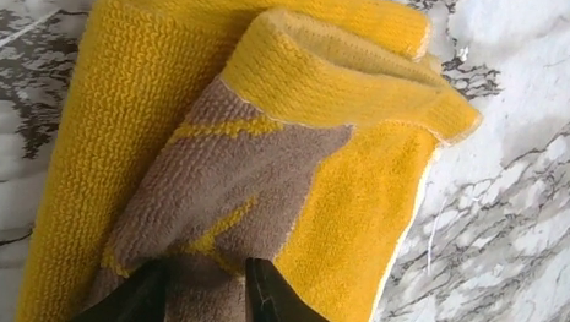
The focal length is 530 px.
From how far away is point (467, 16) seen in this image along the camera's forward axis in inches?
8.09

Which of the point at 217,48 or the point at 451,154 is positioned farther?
the point at 451,154

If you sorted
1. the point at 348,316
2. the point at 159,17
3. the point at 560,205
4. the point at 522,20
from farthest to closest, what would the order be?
the point at 560,205, the point at 522,20, the point at 348,316, the point at 159,17

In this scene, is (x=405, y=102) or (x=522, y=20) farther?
(x=522, y=20)

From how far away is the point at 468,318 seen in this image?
1.003ft

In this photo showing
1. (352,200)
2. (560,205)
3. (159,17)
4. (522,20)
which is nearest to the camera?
(159,17)

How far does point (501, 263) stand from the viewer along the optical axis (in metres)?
0.31

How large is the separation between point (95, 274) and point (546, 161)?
0.25 meters

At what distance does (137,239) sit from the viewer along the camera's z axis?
0.12 metres

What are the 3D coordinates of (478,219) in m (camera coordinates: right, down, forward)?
(0.094, 0.029, 0.269)

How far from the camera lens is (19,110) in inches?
4.36

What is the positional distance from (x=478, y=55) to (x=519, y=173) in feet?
0.28

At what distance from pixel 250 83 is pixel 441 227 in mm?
159

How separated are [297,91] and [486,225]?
0.627ft

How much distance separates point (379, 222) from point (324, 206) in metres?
0.03

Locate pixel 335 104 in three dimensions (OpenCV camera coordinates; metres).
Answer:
(0.012, -0.013, 0.130)

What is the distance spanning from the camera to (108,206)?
11.9 cm

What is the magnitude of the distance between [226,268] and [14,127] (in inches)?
2.63

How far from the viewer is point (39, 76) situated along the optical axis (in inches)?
4.40

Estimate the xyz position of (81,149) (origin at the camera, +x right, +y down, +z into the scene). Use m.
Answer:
(-0.044, -0.002, 0.113)

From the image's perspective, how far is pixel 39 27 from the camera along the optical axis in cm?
10.9

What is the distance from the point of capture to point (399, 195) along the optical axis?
192 millimetres

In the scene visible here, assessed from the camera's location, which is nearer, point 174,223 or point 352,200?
point 174,223
